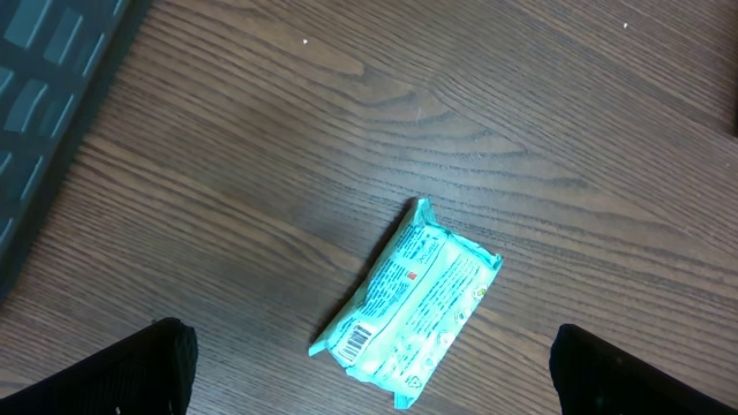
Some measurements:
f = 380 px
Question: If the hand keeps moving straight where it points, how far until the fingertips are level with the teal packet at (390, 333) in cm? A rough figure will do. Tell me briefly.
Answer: About 11cm along the axis.

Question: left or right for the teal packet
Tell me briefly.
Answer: right

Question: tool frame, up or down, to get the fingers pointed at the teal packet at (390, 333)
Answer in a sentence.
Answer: It's down.

